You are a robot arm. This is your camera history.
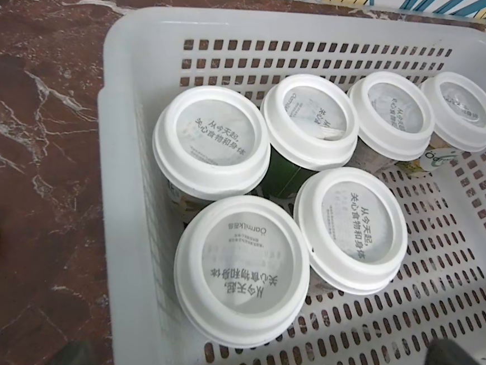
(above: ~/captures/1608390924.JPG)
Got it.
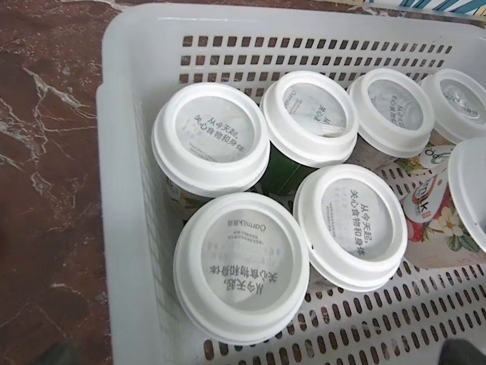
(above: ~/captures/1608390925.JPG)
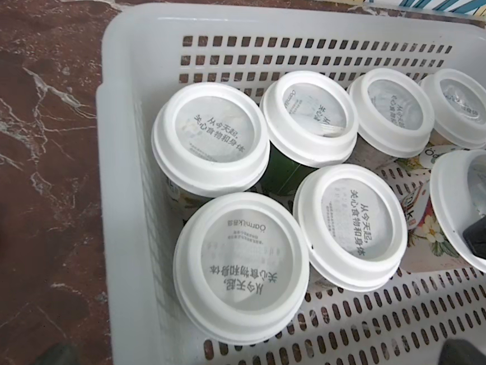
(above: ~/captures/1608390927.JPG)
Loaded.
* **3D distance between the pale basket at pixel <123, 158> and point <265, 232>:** 8.4 centimetres
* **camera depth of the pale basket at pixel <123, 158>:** 18.0 centimetres
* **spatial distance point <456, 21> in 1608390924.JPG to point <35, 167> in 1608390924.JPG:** 59.6 centimetres
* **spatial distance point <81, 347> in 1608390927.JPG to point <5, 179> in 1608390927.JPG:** 11.9 centimetres
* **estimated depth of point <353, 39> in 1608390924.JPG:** 28.7 centimetres
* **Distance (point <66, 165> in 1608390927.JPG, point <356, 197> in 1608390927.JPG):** 20.7 centimetres
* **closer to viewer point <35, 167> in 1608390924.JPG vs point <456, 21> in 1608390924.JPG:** Point <35, 167> in 1608390924.JPG
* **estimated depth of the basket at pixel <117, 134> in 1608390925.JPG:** 18.4 centimetres
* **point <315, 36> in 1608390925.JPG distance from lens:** 27.5 centimetres
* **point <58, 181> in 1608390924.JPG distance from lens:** 27.7 centimetres
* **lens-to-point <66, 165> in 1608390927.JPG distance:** 28.2 centimetres
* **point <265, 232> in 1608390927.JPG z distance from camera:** 21.0 centimetres
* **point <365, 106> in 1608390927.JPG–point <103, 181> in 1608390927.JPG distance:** 18.7 centimetres
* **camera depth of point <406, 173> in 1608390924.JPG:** 36.3 centimetres
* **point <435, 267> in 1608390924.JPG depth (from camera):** 32.5 centimetres
